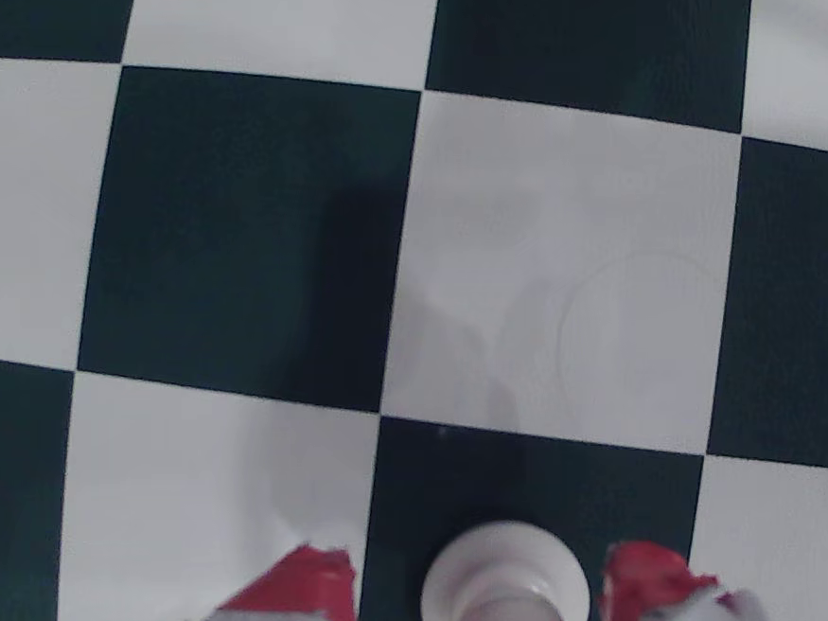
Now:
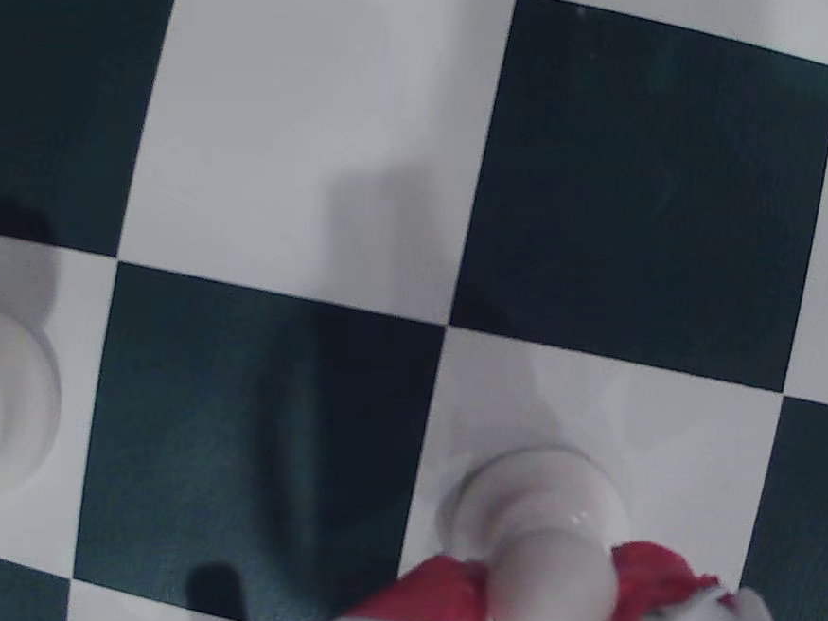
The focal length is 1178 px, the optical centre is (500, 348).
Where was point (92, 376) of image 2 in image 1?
out of view
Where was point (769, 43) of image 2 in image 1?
[647, 424]
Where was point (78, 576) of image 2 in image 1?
out of view
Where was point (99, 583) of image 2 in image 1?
out of view
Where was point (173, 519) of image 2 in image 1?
out of view
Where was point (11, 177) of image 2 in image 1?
out of view
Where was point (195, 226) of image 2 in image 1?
out of view
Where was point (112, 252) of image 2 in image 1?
out of view
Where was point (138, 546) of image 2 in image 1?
out of view
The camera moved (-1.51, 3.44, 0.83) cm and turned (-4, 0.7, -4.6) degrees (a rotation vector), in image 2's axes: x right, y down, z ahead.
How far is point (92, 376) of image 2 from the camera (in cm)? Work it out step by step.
Same point in image 1: out of view, so can't triangulate
Depth by eye ≈ 12.3 cm
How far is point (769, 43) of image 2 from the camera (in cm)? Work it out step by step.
Same point in image 1: (647, 424)
Lens distortion: too large to triangulate
Depth by eye ≈ 12.2 cm
